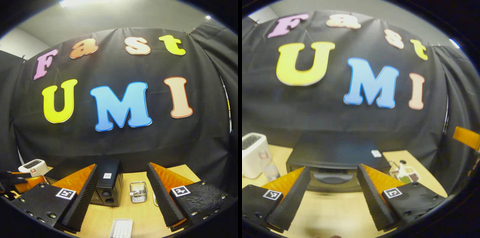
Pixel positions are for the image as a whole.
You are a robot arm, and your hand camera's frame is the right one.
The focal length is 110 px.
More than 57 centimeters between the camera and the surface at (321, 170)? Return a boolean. false
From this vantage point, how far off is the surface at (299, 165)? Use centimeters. 21.8 centimeters
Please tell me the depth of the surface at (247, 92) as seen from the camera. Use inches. 13.9 inches
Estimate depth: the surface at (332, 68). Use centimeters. 52.5 centimeters
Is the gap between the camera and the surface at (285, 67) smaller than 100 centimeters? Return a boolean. true
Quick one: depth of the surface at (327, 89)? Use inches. 21.9 inches
